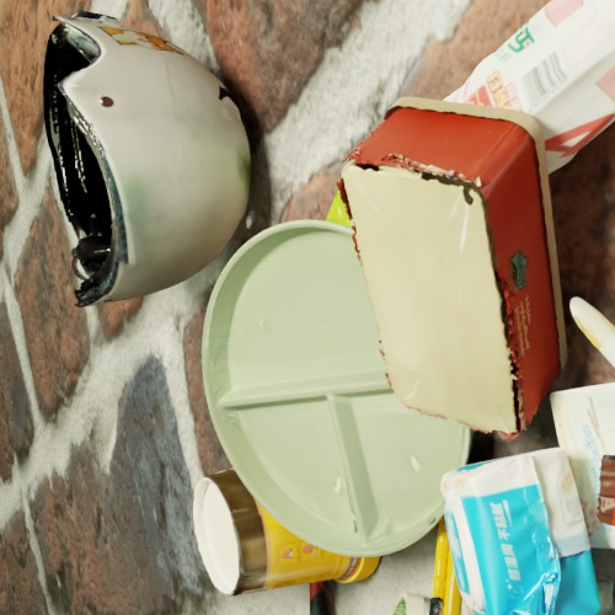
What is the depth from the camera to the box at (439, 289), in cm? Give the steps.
Edges: (437, 99), (473, 430)
Real size across the view ~ 16.9 cm
Size in the image = sqrt((473 - 437)**2 + (430 - 99)**2) = 333 px
Focal length ~ 1130 px
Depth = focal length * real size / size in the image = 1130 * 16.9 / 333 = 57.3 cm
